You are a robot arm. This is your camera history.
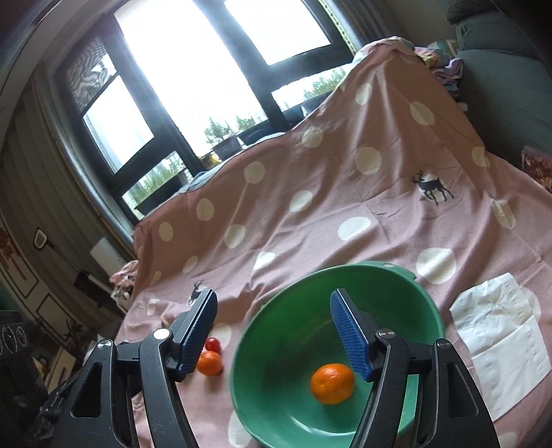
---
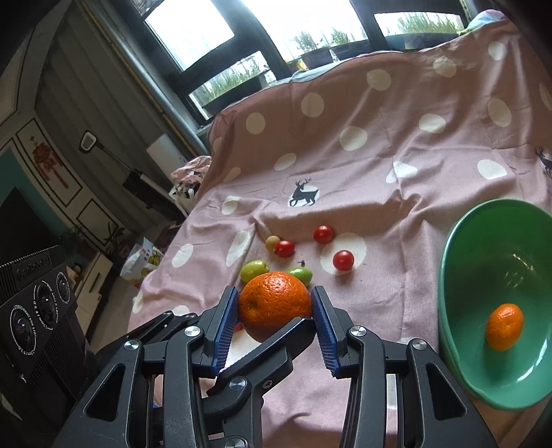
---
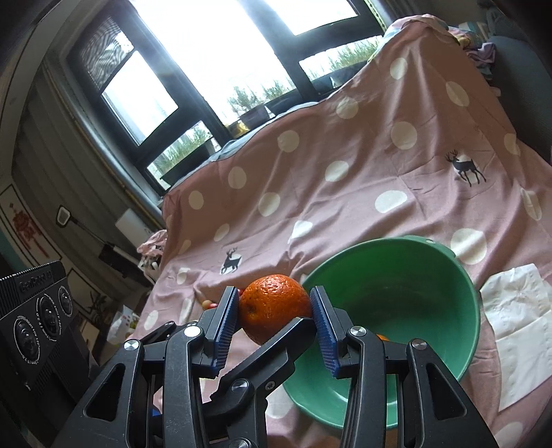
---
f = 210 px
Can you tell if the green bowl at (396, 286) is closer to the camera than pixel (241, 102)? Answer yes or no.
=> Yes.
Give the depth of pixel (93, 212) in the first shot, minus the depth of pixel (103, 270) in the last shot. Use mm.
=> -690 mm.
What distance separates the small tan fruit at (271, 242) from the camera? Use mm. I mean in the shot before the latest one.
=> 348 mm.
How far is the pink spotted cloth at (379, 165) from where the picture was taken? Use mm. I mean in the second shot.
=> 364 mm.
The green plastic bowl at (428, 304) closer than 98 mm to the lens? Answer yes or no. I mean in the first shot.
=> No.
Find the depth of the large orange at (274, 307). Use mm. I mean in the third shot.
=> 102 mm.
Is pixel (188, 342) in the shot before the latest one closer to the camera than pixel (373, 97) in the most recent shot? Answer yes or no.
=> Yes.
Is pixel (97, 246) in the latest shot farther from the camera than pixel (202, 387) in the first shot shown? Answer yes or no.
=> Yes.
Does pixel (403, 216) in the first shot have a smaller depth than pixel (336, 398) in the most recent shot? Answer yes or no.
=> No.
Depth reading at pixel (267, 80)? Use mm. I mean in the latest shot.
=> 1027 mm.
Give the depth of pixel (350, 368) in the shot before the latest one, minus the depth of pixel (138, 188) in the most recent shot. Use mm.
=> -1087 mm.
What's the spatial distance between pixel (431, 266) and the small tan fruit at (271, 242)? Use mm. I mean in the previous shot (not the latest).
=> 241 mm.
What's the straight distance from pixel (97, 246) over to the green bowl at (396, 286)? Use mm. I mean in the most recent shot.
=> 2243 mm.
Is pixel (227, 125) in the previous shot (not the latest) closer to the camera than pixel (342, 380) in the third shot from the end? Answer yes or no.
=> No.
